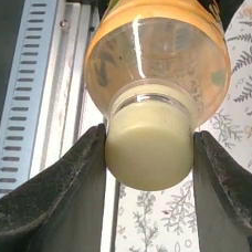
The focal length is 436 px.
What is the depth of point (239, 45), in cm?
48.5
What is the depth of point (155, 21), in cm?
16.3
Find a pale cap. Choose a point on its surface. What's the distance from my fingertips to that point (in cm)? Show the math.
Where the fingertips would meet: pixel (150, 139), depth ≈ 14.9 cm
Pale cap: pixel (149, 148), depth ≈ 13.6 cm
Forward = object depth - fingertip depth = 13.6 - 14.9 = -1.3 cm
Right of the fingertips ≈ 0.0 cm
Down from the fingertips ≈ 0.1 cm
Total distance = √(forward² + right² + down²) = √((-1.3)² + 0.0² + 0.1²) = 1.3 cm
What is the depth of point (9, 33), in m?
0.508
